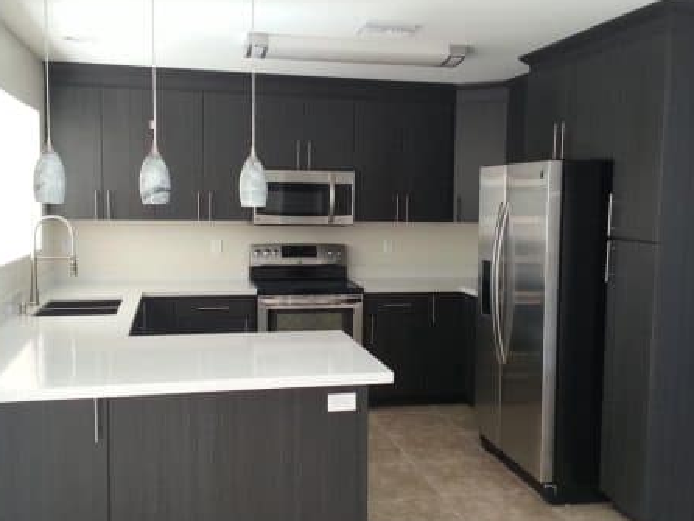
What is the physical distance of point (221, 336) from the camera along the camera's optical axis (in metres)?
3.53

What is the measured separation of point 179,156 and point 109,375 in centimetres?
284

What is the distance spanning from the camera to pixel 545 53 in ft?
14.2

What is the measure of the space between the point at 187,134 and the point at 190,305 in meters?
1.18

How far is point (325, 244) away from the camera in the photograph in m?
5.92

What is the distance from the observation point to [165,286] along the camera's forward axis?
18.0ft

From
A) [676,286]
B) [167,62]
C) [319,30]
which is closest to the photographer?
[676,286]

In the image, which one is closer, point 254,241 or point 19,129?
point 19,129

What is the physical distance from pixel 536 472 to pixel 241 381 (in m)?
1.89

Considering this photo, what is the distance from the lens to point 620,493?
3646 millimetres

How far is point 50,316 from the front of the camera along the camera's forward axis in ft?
13.5

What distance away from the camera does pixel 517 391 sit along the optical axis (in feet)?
13.5

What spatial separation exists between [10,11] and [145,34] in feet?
2.34

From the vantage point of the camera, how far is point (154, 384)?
2.70 meters

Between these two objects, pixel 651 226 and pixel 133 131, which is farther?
pixel 133 131

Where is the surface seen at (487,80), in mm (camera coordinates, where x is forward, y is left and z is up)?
(5518, -1001, 1281)

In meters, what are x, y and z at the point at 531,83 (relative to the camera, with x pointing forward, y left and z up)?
(4.54, -1.08, 1.04)

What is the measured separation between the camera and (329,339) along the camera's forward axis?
3.49m

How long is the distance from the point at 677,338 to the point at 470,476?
4.74 feet

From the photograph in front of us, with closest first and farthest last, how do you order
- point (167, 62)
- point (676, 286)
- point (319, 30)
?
1. point (676, 286)
2. point (319, 30)
3. point (167, 62)

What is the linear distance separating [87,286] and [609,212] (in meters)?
3.51

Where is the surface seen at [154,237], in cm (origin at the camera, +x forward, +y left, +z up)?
(573, 141, 17)

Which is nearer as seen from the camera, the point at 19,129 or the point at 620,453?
the point at 620,453
